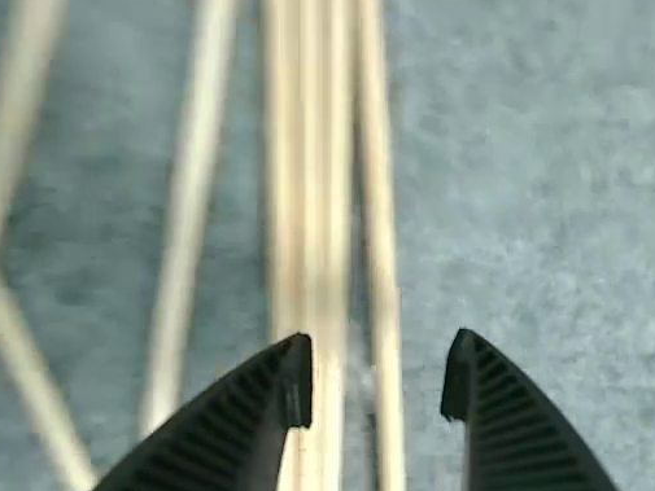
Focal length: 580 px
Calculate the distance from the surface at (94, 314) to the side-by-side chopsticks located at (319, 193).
distance from the surface at (94, 314) to the side-by-side chopsticks located at (319, 193) is roughly 2.6 inches
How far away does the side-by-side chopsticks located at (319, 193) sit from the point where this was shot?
Along the camera's viewing axis, the side-by-side chopsticks located at (319, 193) are 6.0 inches out.
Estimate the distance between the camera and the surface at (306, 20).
Relative to the camera, the surface at (306, 20) sits at a depth of 6.0 inches.
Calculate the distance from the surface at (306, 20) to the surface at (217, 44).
distance from the surface at (306, 20) to the surface at (217, 44) is roughly 0.9 inches
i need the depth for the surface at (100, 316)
As far as I can tell, the surface at (100, 316) is 6.0 inches from the camera.
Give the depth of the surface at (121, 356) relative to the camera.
The distance from the camera to the surface at (121, 356) is 5.9 inches.
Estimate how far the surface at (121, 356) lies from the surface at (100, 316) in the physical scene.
The segment joining the surface at (100, 316) and the surface at (121, 356) has a length of 0.5 inches.
